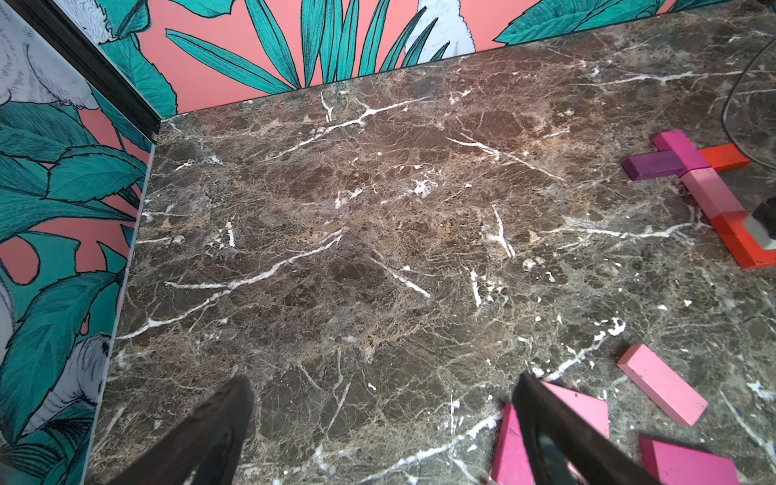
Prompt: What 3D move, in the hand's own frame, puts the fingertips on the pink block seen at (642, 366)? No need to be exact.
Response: right: 0.25 m, down: 0.13 m, forward: 0.11 m

